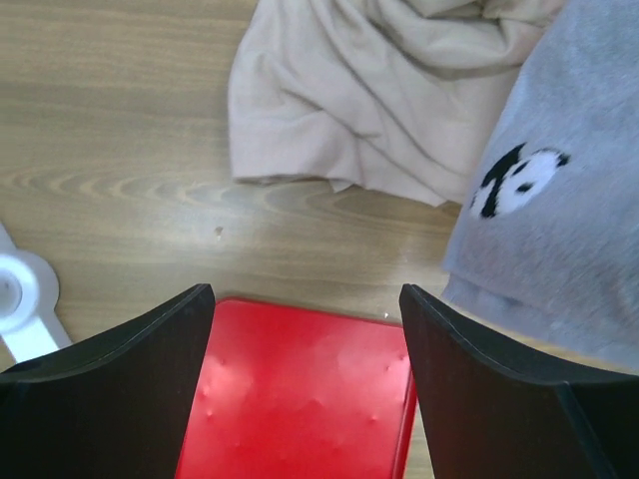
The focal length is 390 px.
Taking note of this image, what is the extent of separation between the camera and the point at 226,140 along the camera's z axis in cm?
31.4

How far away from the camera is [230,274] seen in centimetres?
31.6

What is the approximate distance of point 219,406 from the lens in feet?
1.032

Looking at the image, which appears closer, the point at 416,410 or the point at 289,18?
the point at 289,18

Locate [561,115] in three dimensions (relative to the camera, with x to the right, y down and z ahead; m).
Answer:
(0.130, -0.070, 0.210)

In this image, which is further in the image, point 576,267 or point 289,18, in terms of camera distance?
point 289,18

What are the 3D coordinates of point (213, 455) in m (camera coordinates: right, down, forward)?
(-0.088, 0.171, 0.314)

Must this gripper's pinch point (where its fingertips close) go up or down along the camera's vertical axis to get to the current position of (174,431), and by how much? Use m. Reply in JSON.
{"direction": "down", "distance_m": 0.035}

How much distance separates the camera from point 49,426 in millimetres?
61

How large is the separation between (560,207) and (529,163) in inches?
1.98

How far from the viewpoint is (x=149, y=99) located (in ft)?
1.002

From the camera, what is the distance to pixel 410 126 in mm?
310

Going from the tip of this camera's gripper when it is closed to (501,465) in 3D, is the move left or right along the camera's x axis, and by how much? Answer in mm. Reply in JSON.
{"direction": "right", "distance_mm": 39}

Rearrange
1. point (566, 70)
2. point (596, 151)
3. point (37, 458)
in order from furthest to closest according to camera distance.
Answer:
point (566, 70) → point (596, 151) → point (37, 458)

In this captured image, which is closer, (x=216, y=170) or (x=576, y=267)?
(x=576, y=267)

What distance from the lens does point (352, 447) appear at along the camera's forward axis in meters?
0.329

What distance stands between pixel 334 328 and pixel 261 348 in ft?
0.205

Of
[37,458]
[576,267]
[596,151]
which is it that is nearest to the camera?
[37,458]

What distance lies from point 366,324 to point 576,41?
0.236 m

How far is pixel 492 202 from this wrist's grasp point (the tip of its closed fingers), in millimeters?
116

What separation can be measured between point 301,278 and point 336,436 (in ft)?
0.448

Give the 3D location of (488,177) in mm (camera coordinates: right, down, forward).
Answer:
(98, -39, 228)

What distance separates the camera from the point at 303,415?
1.060ft

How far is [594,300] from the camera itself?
0.430ft

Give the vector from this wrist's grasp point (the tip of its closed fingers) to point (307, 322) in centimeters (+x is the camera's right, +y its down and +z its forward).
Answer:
(-0.6, 4.6, 17.3)

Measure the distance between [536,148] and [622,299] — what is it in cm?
10.9

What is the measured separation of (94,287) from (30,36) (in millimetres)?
196
